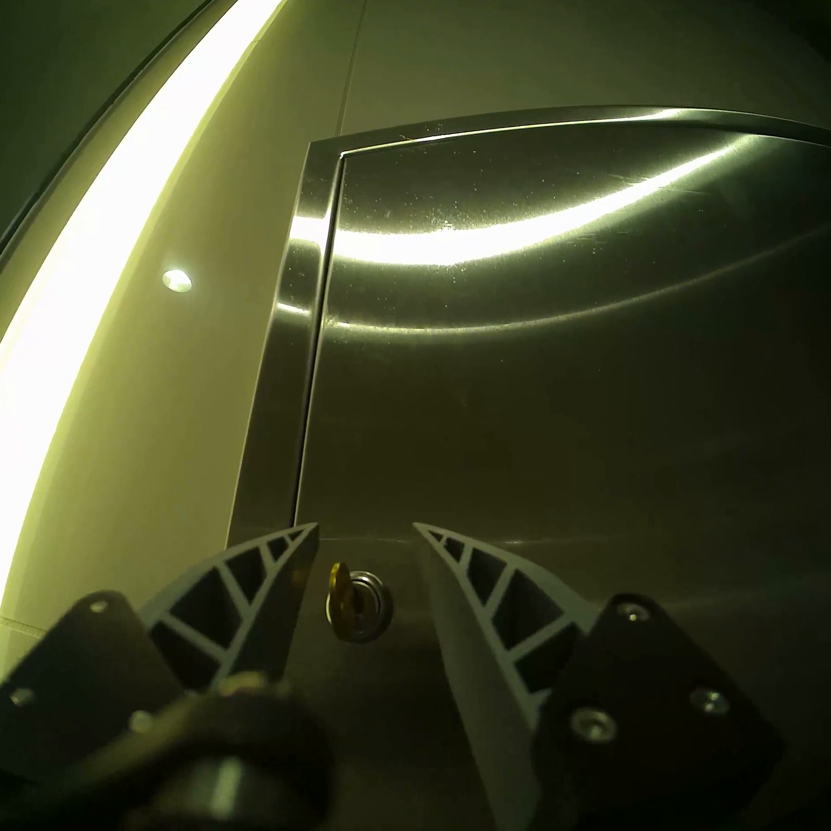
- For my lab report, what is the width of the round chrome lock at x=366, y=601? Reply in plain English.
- From the image, the width of the round chrome lock at x=366, y=601 is estimated at 2.2 centimetres.
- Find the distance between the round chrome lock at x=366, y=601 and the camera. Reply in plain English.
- In this image, the depth of the round chrome lock at x=366, y=601 is roughly 13.5 centimetres.
